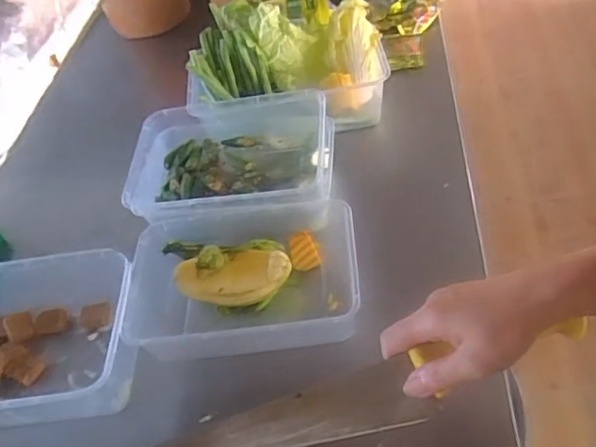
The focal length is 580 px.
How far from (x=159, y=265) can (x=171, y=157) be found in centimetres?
15.6

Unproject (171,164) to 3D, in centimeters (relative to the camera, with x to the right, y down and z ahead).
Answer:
(-15.8, -7.5, 74.3)

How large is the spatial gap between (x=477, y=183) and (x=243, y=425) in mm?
1694

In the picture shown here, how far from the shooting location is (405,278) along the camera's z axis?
95.0 centimetres

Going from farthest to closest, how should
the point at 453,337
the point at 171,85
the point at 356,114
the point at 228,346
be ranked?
the point at 171,85
the point at 356,114
the point at 228,346
the point at 453,337

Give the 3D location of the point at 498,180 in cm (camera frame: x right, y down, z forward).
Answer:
(68.6, -14.8, 195.0)

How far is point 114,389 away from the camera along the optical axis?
0.573m

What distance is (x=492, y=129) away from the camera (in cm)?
217.0

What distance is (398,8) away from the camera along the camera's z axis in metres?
0.918

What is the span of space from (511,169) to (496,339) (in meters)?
1.754

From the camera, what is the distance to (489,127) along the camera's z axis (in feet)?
7.175

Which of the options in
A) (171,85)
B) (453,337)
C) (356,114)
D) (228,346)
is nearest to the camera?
(453,337)

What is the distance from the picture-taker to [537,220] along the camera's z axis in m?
1.814

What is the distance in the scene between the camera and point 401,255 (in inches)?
36.80

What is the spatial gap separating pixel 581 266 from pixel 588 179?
1.733 metres

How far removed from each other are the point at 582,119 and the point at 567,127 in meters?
0.079

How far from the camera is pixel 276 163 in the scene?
2.343ft

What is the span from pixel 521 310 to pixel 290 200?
295 millimetres

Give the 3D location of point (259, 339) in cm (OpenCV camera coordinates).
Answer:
(-3.6, 10.8, 54.6)

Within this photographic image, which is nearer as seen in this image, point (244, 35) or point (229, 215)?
point (229, 215)

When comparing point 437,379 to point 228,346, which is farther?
point 228,346

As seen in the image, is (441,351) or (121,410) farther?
(121,410)

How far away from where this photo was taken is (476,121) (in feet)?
7.305
